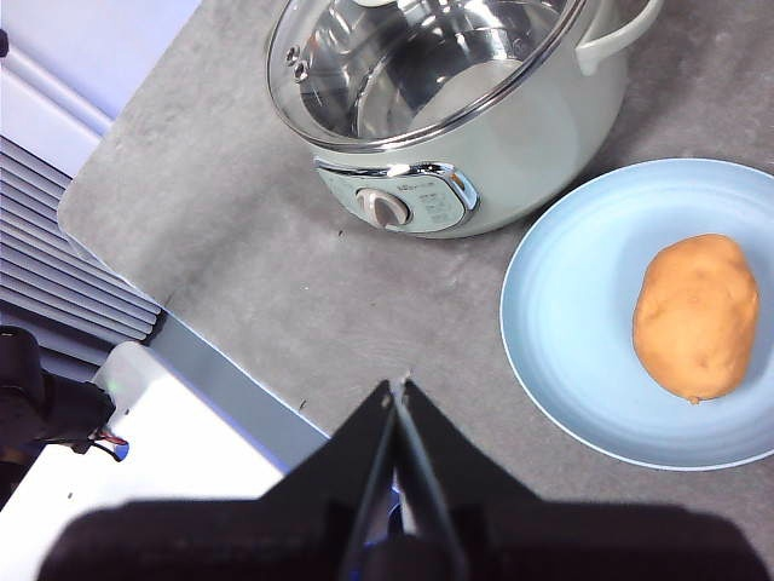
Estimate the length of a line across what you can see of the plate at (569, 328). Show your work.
Physical span ≈ 20.0 cm
Opposite edges: (636, 164), (636, 464)
Apparent span = 464 - 164 = 300 px
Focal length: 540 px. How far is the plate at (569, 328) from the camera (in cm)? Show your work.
Distance from the camera = focal length * physical span / apparent span = 540 * 20.0 / 300 = 36.0 cm
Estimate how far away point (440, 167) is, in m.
0.348
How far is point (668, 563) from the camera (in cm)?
5.4
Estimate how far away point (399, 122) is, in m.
0.498
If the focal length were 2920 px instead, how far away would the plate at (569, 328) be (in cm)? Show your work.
Distance from the camera = focal length * physical span / apparent span = 2920 * 20.0 / 300 = 194.7 cm
